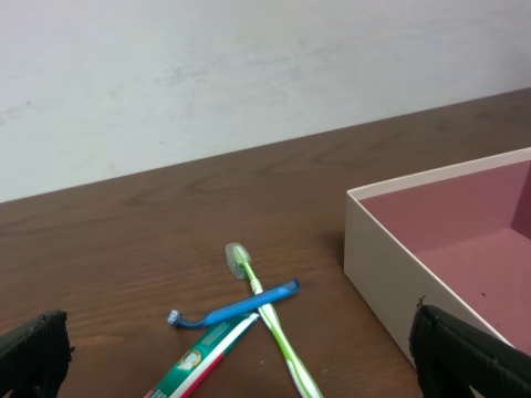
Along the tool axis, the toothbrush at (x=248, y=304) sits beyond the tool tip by 170 mm.
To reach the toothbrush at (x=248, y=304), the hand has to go right.
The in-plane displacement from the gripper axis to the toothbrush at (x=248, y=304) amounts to 13 mm to the right and 147 mm down.
